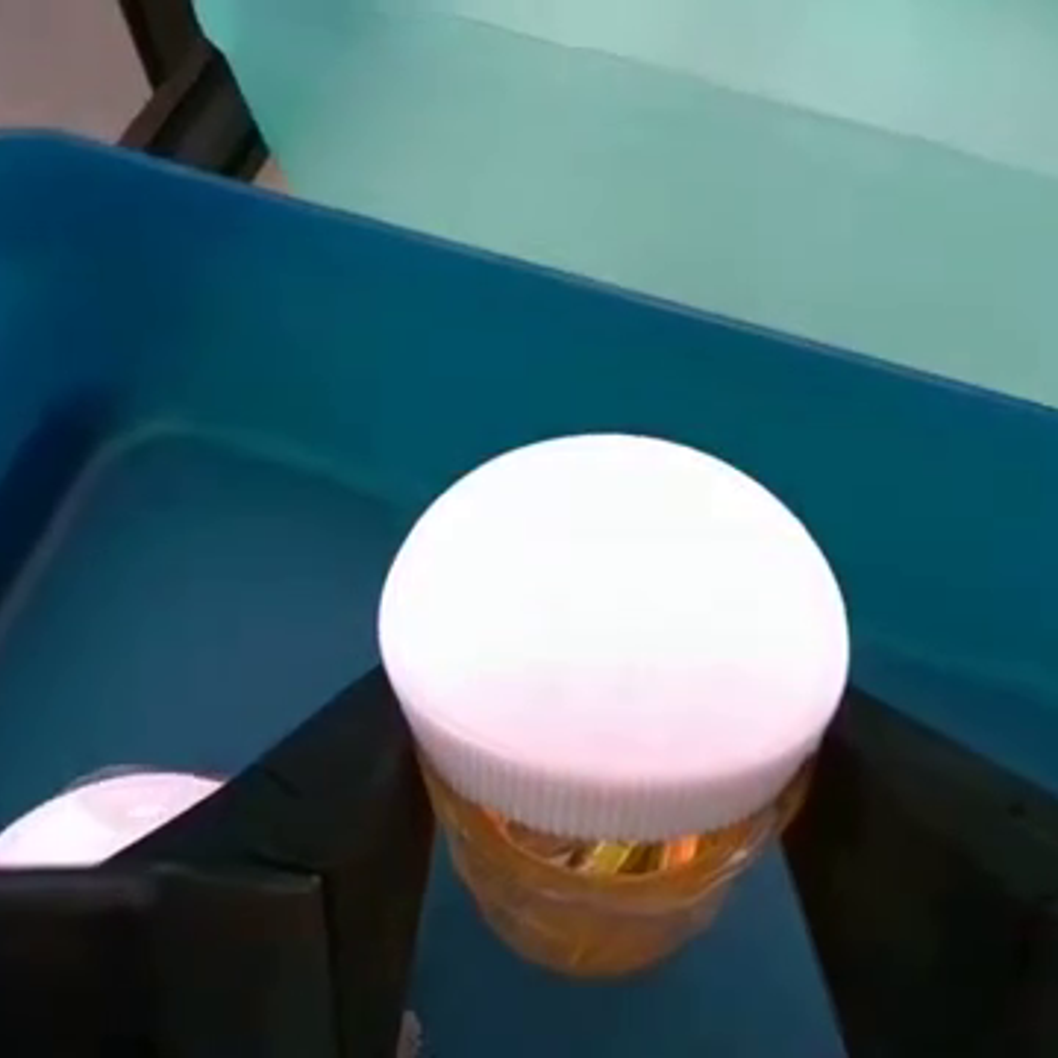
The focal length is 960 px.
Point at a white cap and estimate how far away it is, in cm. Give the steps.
Position in the image: (618, 630)
Edges: (380, 637), (847, 637)
Size in the image = 847 - 380 = 467 px
Real size ~ 4.2 cm
Depth = focal length * real size / size in the image = 960 * 4.2 / 467 = 8.6 cm
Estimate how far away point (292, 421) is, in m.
0.186
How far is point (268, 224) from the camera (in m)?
0.144
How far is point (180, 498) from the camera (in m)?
0.186
